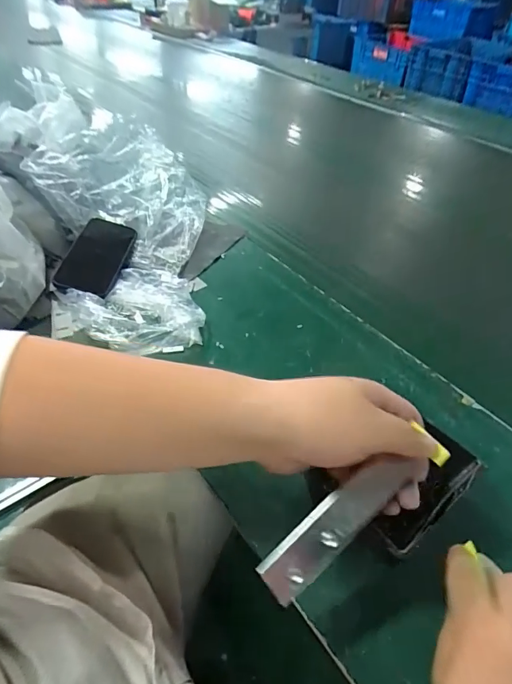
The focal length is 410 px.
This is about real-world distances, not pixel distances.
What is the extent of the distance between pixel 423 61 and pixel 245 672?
2.602m

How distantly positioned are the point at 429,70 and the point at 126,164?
209.3 cm

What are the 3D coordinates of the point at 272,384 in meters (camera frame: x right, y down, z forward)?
(0.011, 0.029, 0.274)

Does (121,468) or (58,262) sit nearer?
(121,468)

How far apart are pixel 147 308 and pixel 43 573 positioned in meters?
0.311

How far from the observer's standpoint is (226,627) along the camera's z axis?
92.4 centimetres

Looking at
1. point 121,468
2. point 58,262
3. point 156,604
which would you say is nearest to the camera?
point 121,468

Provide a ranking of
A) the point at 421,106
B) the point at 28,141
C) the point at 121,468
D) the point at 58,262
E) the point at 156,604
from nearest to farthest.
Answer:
the point at 121,468 → the point at 156,604 → the point at 58,262 → the point at 28,141 → the point at 421,106

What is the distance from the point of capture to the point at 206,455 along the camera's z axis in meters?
0.283

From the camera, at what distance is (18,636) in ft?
0.961

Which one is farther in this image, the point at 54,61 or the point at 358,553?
the point at 54,61

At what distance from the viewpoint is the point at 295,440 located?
255 mm

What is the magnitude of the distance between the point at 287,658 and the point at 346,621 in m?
0.757

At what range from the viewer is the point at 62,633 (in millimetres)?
310

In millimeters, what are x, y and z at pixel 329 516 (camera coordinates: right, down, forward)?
(49, 116, 273)

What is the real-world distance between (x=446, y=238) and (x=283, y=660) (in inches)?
45.13

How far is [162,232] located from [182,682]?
60.2 centimetres

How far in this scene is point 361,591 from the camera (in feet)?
1.054

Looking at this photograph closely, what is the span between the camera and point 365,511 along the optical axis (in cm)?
27.1

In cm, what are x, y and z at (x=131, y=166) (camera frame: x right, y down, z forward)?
(-20.5, -28.8, 67.5)

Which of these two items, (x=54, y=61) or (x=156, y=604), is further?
(x=54, y=61)

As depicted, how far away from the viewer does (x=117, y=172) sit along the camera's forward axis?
66.2 centimetres

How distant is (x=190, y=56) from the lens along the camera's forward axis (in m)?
2.065
